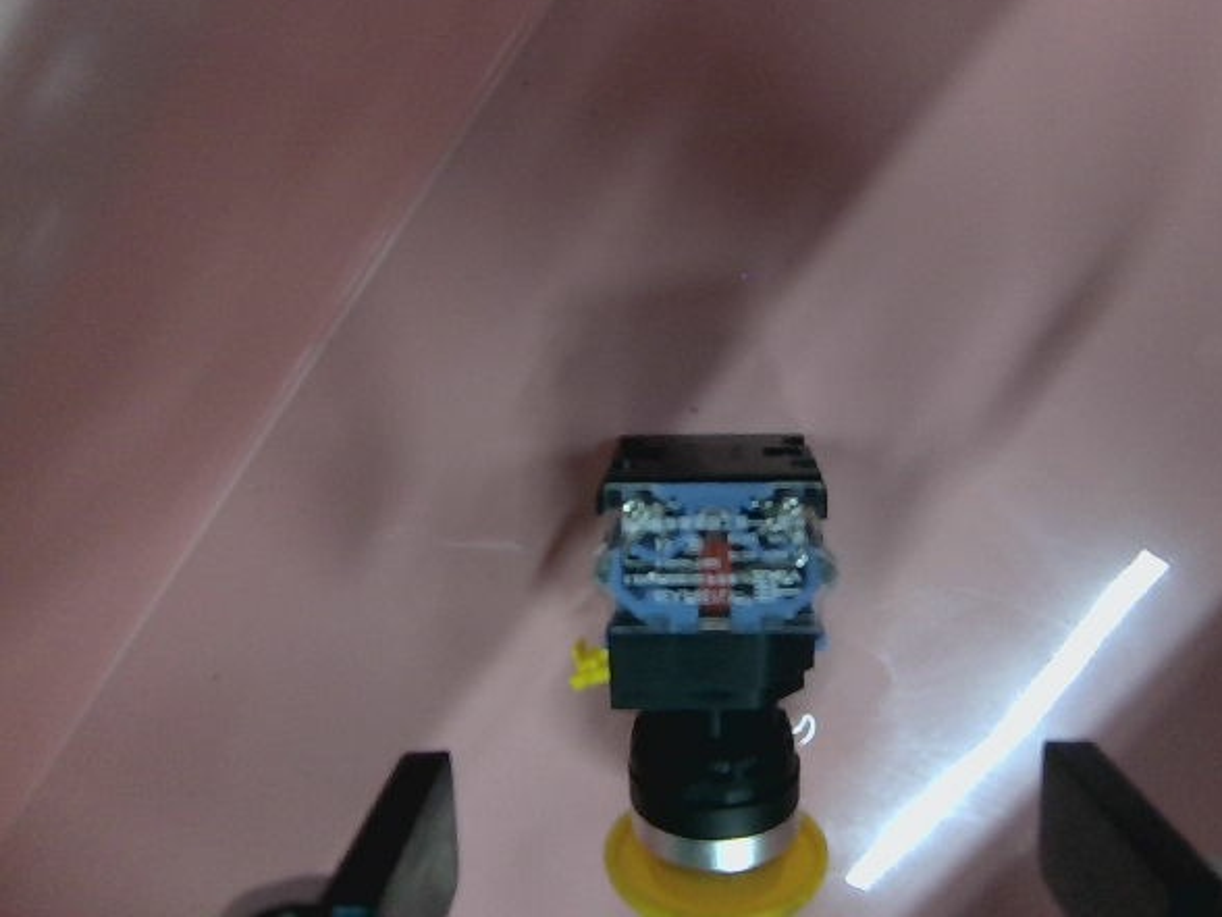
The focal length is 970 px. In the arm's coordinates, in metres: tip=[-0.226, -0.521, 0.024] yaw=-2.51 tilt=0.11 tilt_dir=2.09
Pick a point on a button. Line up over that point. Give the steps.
Button: pixel (709, 624)
Where the gripper would land: (740, 768)
Error right in the picture ≈ -0.005 m
Error up in the picture ≈ 0.029 m
Picture right, in the arm's axes = (cos(yaw), sin(yaw)) = (cos(-2.51), sin(-2.51)) = (-0.807, -0.590)
Picture up, in the arm's axes = (-sin(yaw), cos(yaw)) = (0.590, -0.807)
Move = error right · picture right + error up · picture up = -0.005 · (-0.807, -0.590) + 0.029 · (0.590, -0.807) = (0.021, -0.020) m
New position = tip + move = (-0.226, -0.521) + (0.021, -0.020) = (-0.205, -0.541) m
Distance to move = √(0.021² + (-0.020)²) = 0.029 m
Already lined up (within 0.02 m)? 0.029 ≥ 0.02, so no
